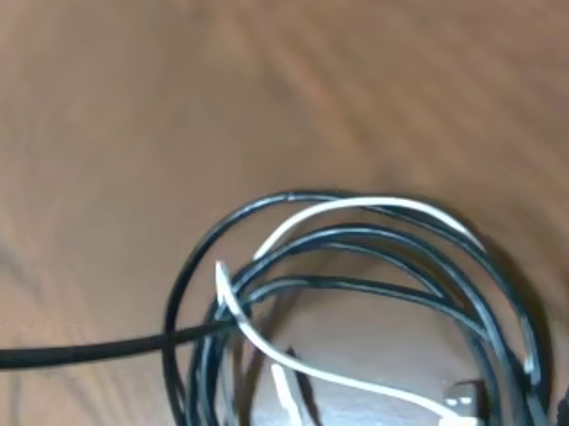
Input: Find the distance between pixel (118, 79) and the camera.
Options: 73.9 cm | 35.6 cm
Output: 35.6 cm
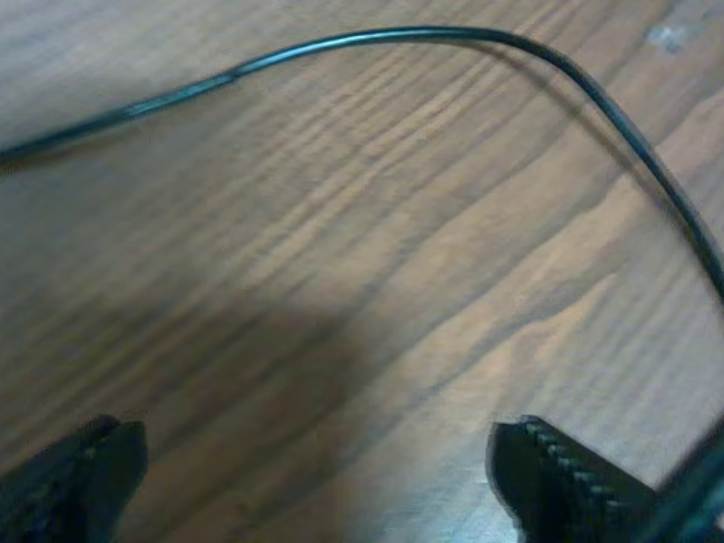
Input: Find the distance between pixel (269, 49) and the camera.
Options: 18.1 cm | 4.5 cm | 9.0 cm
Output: 18.1 cm
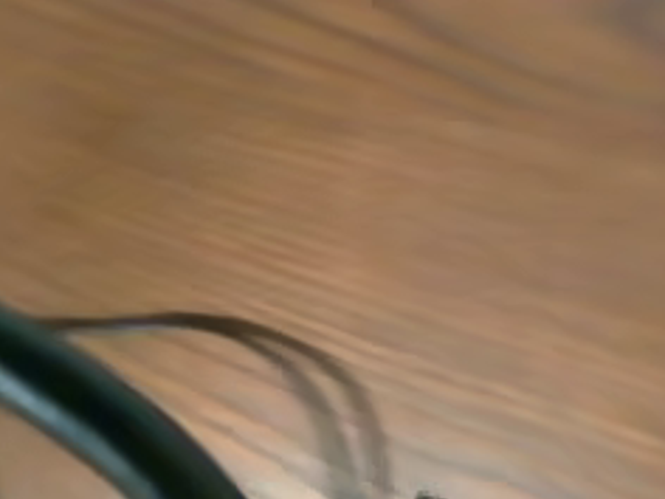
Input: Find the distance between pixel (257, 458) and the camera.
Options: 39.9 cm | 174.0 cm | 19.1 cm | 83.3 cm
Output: 39.9 cm
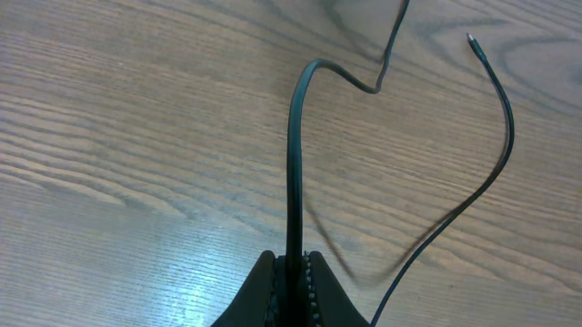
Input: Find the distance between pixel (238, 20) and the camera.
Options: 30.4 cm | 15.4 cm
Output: 30.4 cm
